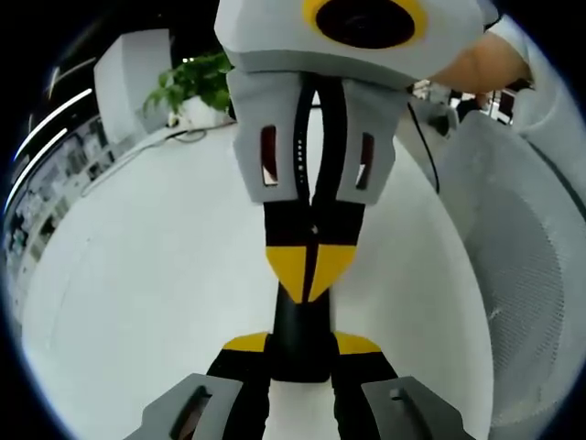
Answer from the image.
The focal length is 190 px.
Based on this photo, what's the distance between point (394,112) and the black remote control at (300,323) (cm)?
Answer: Around 13.4 cm, point to point.
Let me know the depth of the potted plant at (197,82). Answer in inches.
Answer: Depth: 14.1 in.
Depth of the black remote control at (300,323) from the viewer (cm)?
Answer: It's roughly 12.0 cm from the lens.
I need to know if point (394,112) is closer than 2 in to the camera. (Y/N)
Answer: N.
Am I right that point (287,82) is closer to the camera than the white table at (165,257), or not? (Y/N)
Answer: Y.
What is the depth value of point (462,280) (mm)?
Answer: About 143 mm.
